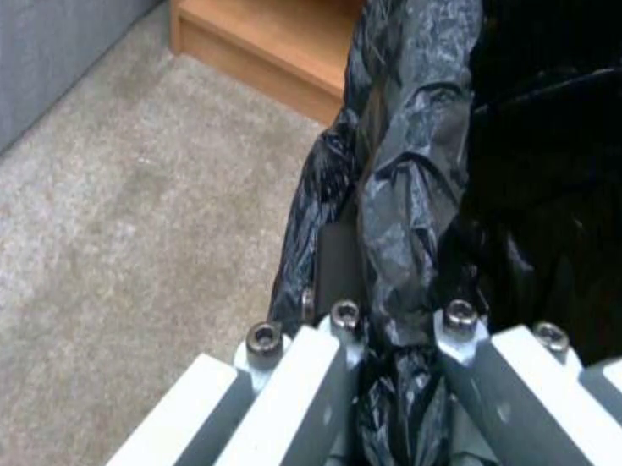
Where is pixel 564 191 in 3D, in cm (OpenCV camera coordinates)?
(13.1, -1.6, 20.4)

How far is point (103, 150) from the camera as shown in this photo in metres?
0.550

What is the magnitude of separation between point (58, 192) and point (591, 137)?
0.535 meters

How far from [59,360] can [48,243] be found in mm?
111

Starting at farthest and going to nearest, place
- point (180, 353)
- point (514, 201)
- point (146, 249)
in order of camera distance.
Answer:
point (146, 249)
point (180, 353)
point (514, 201)

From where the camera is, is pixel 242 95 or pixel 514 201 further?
pixel 242 95

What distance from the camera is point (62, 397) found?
394 millimetres

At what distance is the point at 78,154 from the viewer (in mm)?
539

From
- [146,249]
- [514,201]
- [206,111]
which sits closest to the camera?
[514,201]

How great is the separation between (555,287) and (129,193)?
47.5cm

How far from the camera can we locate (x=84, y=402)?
395 millimetres

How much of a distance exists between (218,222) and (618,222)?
16.99 inches

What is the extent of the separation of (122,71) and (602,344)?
652 mm

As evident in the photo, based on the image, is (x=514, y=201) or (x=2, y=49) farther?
(x=2, y=49)

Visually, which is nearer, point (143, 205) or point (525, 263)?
point (525, 263)

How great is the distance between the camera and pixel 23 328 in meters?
0.417

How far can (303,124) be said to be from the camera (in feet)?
2.191

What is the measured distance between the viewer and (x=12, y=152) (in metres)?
0.517

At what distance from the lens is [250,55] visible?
658mm

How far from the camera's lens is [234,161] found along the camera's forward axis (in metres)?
0.594

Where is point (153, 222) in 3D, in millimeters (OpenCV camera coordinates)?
(-189, -10, 511)

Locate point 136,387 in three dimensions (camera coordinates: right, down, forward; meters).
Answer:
(-0.167, 0.111, 0.411)

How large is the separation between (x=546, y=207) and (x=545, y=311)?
43mm
